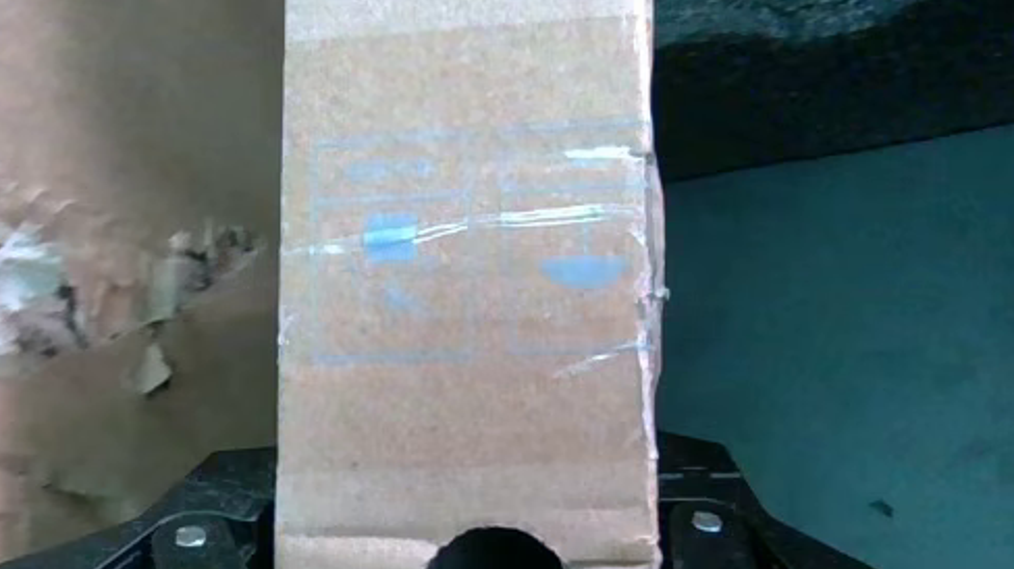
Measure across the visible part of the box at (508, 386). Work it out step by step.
True size ≈ 5.0 cm
Edges: (282, 385), (654, 387)
Apparent size = √((654 - 282)² + (387 - 385)²) = 372 px
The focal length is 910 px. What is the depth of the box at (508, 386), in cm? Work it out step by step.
Distance from the camera = focal length × true size / apparent size = 910 × 5.0 / 372 = 12.2 cm
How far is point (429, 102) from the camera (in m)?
0.125
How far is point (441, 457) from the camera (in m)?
0.122
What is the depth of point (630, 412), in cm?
11.9
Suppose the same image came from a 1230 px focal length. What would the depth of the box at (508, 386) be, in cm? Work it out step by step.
Distance from the camera = focal length × true size / apparent size = 1230 × 5.0 / 372 = 16.5 cm
